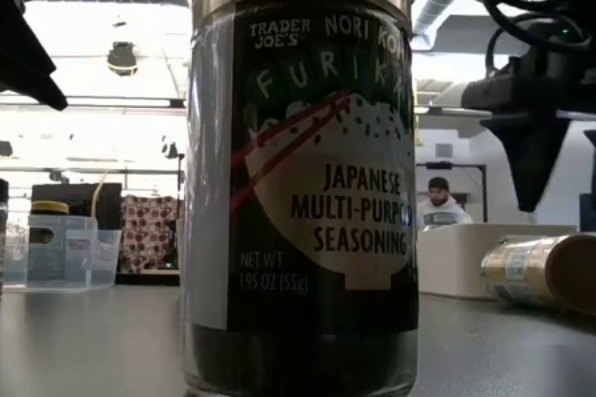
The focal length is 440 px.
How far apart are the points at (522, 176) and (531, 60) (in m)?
0.097
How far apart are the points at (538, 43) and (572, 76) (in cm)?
4.7
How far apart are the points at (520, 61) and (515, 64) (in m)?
0.006
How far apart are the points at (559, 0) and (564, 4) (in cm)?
0.8
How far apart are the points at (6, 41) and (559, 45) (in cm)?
42.1
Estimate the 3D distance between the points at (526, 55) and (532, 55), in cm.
1.3
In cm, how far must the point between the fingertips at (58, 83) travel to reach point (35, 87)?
4.2
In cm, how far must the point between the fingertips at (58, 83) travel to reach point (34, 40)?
4.2
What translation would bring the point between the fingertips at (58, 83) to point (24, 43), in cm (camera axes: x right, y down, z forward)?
-1.0, -1.9, -3.8
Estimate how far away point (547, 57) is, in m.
0.340
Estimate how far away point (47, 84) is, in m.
0.409
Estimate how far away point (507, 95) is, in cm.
29.5
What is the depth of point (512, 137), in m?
0.335
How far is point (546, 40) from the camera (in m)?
0.347
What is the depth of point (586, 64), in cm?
31.2
